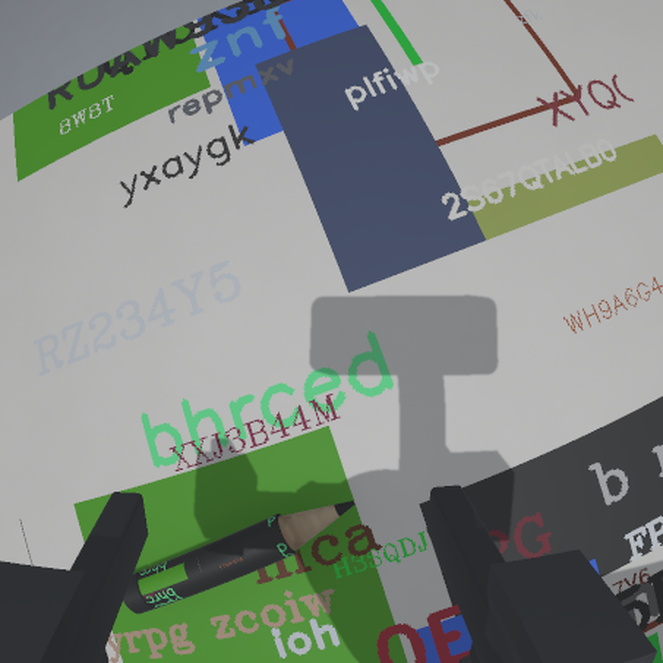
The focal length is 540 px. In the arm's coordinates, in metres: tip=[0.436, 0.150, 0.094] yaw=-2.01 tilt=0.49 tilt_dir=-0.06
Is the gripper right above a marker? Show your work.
Marker: at (227, 558)
Where the gripper would land: (324, 489)
Error right in the image ≈ -0.032 m
Error up in the image ≈ -0.024 m
Image right, in the arm's axes = (cos(yaw), sin(yaw)) = (cos(-2.01), sin(-2.01)) = (-0.425, -0.905)
Image up, in the arm's axes = (-sin(yaw), cos(yaw)) = (0.905, -0.425)
Move = error right × image right + error up × image up = -0.032 × (-0.425, -0.905) + (-0.024) × (0.905, -0.425) = (-0.008, 0.039) m
Target = tip + move = (0.436, 0.150) + (-0.008, 0.039) = (0.428, 0.189) m
Length of the move = √((-0.008)² + 0.039²) = 0.040 m
Lined up (within 0.02 m)? 0.040 ≥ 0.02, so no
